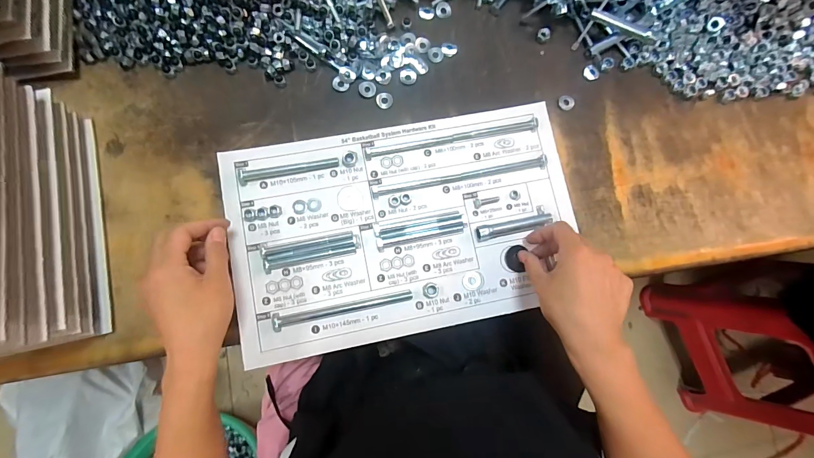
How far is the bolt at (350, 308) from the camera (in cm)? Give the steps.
Edge pixels: (271, 323), (412, 299)
Real size parallel to the image plane ≈ 15.5 cm
Size in pixels = √((412 - 271)² + (323 - 299)²) = 143 px
Focal length ≈ 370 px
Depth = focal length × real size / size in pixels = 370 × 15.5 / 143 = 40.1 cm
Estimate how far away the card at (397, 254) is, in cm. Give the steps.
Edge pixels: (230, 261), (573, 208)
Real size parallel to the image plane ≈ 39.9 cm
Size in pixels = √((573 - 230)² + (261 - 208)²) = 347 px
Depth = focal length × real size / size in pixels = 370 × 39.9 / 347 = 42.5 cm
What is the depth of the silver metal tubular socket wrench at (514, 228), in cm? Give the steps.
Edge pixels: (476, 234), (552, 216)
Real size parallel to the image plane ≈ 9.0 cm
Size in pixels = √((552 - 476)² + (234 - 216)²) = 78 px
Depth = focal length × real size / size in pixels = 370 × 9.0 / 78 = 42.7 cm
